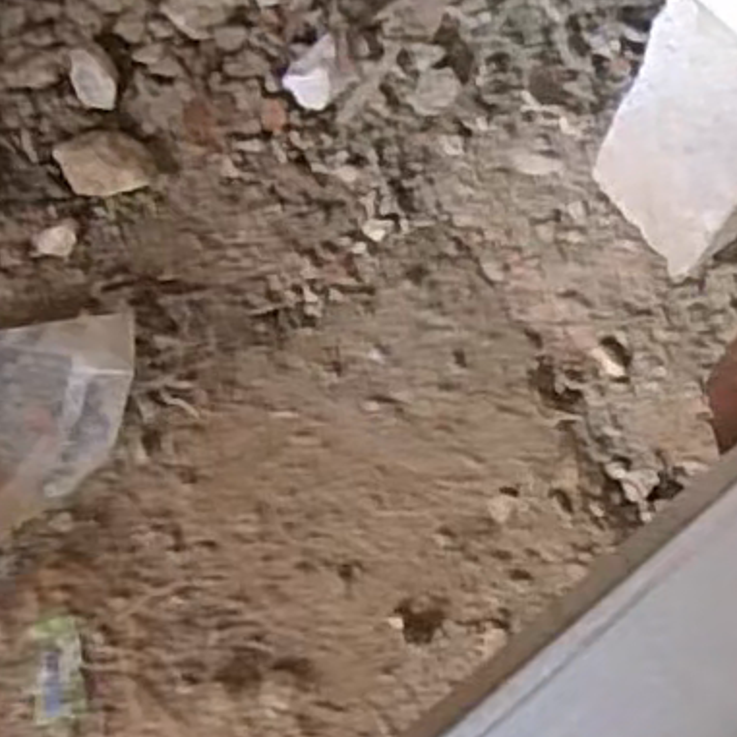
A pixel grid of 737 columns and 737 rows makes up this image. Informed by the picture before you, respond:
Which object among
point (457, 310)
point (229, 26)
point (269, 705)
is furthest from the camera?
point (229, 26)

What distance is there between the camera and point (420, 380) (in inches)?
24.48

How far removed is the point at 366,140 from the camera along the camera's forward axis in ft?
2.172

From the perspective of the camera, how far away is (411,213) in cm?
64.7

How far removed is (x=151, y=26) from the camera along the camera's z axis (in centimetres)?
71.0

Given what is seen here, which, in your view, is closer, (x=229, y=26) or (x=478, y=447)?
(x=478, y=447)

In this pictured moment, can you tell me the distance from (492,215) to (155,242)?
7.21 inches

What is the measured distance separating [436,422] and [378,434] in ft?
0.098

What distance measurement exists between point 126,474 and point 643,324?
0.904ft

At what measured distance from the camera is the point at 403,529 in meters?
0.602

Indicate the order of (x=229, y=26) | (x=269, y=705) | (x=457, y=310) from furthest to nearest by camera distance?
(x=229, y=26) → (x=457, y=310) → (x=269, y=705)

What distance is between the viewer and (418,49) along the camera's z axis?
2.222 feet

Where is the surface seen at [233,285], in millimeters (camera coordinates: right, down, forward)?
(-73, -45, 650)

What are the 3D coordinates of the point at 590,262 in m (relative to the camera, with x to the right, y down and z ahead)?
(0.113, -0.054, 0.622)

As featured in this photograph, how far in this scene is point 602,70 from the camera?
0.641 metres

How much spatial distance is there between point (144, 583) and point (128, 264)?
0.175 metres

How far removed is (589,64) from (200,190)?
220 mm

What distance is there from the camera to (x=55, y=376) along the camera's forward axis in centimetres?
63.0

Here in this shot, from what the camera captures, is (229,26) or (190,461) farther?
(229,26)

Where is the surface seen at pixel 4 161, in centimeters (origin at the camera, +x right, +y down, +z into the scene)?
(-20.7, -11.8, 68.4)

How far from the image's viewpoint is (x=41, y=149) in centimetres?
68.6

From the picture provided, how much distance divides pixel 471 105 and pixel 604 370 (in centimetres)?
15.8

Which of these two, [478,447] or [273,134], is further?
[273,134]
